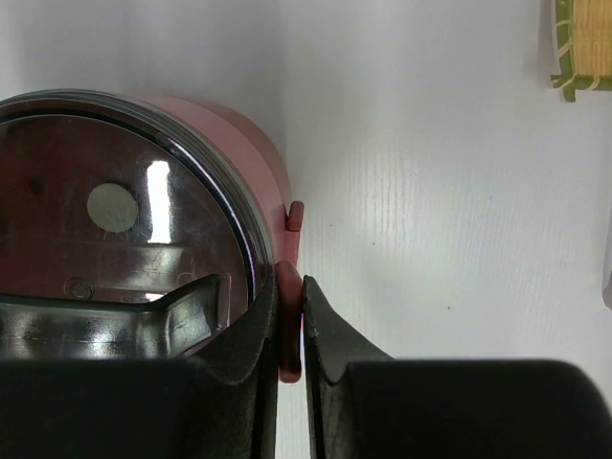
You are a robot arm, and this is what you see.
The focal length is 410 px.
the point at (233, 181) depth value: 15.1 centimeters
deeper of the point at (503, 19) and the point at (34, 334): The point at (503, 19)
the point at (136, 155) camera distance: 15.1 centimeters
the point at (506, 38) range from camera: 28.9 centimeters
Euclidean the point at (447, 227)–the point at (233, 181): 22.7 centimeters
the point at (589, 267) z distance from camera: 33.6 centimeters
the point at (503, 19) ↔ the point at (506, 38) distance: 1.3 centimeters
